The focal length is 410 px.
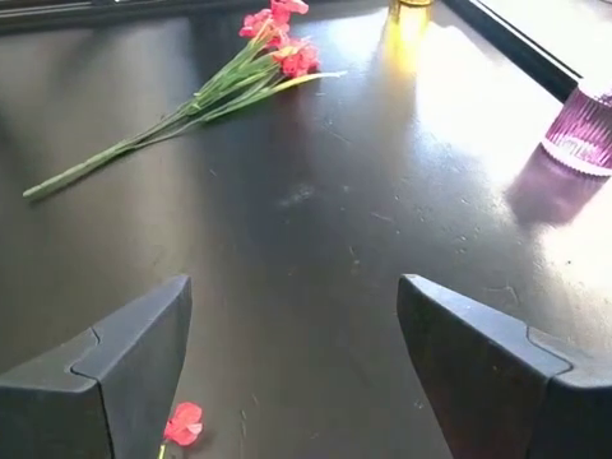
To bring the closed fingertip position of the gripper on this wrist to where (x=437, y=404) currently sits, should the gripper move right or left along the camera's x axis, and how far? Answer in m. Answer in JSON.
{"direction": "right", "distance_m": 0.029}

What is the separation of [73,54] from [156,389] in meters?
0.55

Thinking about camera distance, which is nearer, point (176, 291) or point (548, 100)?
point (176, 291)

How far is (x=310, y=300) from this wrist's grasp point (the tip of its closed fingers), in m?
0.19

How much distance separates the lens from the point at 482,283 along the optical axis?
0.32 meters

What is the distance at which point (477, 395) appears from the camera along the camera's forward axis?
8.0 cm

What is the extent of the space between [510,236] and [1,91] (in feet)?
1.77

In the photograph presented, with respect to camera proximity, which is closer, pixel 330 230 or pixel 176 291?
pixel 176 291

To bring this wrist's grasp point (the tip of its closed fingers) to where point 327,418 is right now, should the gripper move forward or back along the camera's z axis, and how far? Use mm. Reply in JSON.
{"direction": "forward", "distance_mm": 141}

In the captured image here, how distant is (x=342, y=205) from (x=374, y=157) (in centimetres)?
7.3

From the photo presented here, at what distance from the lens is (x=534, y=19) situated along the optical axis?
1.901 ft

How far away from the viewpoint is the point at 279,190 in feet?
1.20

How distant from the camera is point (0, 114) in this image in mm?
407

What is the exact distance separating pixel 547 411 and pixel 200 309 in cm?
25.0

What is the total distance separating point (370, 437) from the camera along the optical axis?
0.25 meters

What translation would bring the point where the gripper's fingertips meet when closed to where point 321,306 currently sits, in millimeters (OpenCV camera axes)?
(11, 37, 188)

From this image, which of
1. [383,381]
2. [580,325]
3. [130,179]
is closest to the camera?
[383,381]

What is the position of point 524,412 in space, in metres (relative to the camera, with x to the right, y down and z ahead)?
(0.034, 0.029, 0.069)

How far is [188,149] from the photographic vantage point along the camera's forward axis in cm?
39.1

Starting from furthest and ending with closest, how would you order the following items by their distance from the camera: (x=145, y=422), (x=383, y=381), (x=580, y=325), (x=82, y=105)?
(x=82, y=105), (x=580, y=325), (x=383, y=381), (x=145, y=422)

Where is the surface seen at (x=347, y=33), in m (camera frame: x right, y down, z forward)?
(0.054, -0.263, 0.562)

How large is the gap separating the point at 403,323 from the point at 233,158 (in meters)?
0.31

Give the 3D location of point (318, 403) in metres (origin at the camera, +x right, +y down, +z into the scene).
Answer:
(0.007, 0.106, 0.256)

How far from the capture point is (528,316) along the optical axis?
12.13 inches

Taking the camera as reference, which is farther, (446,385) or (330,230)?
(330,230)

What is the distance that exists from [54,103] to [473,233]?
0.44 metres

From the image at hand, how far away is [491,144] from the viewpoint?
0.43 meters
